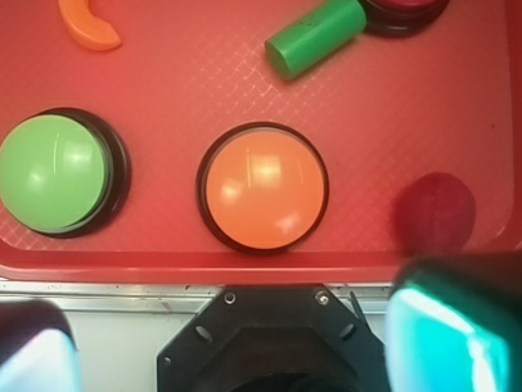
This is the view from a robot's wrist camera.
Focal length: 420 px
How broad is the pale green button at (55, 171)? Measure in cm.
roughly 7.0 cm
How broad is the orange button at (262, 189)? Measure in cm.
roughly 8.1 cm
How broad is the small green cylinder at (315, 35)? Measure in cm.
roughly 3.0 cm
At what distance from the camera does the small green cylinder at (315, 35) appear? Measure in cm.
Approximately 26.9 cm.
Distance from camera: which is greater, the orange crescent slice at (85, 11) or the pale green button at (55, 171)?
The orange crescent slice is further away.
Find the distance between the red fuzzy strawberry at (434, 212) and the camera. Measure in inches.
Its depth is about 9.9 in.
